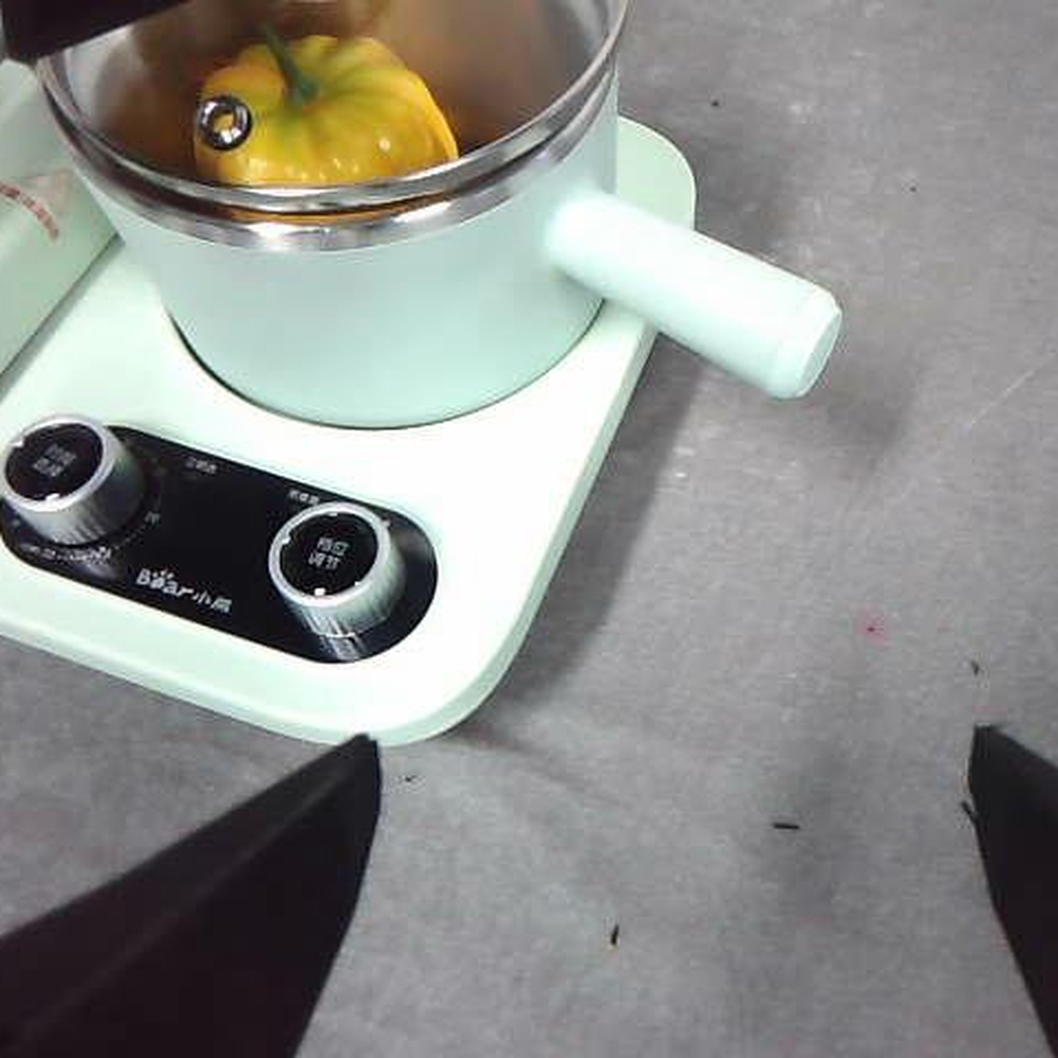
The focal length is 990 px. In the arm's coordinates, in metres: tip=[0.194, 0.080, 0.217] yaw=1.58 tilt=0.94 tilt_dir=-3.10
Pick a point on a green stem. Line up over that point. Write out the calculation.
Green stem: at (305, 87)
Going straight down, the gripper lands at: (693, 995)
Offset right in the image ~ -0.120 m
Offset up in the image ~ 0.243 m
Image right, in the arm's axes = (cos(yaw), sin(yaw)) = (cos(1.58), sin(1.58)) = (-0.009, 1.000)
Image up, in the arm's axes = (-sin(yaw), cos(yaw)) = (-1.000, -0.009)
Move = offset right * image right + offset up * image up = -0.120 * (-0.009, 1.000) + 0.243 * (-1.000, -0.009) = (-0.242, -0.122) m
Goal = tip + move = (0.194, 0.080) + (-0.242, -0.122) = (-0.048, -0.042) m
Length of the move = sqrt((-0.242)**2 + (-0.122)**2) = 0.271 m
Lined up before the move (within 0.02 m)? 0.271 >= 0.02, so no
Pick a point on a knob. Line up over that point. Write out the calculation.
Knob: at (69, 479)
Going straight down, the gripper lands at: (693, 995)
Offset right in the image ~ -0.174 m
Offset up in the image ~ 0.120 m
Image right, in the arm's axes = (cos(yaw), sin(yaw)) = (cos(1.58), sin(1.58)) = (-0.009, 1.000)
Image up, in the arm's axes = (-sin(yaw), cos(yaw)) = (-1.000, -0.009)
Move = offset right * image right + offset up * image up = -0.174 * (-0.009, 1.000) + 0.120 * (-1.000, -0.009) = (-0.118, -0.175) m
Goal = tip + move = (0.194, 0.080) + (-0.118, -0.175) = (0.076, -0.095) m
Length of the move = sqrt((-0.118)**2 + (-0.175)**2) = 0.211 m
Lined up before the move (within 0.02 m)? 0.211 >= 0.02, so no
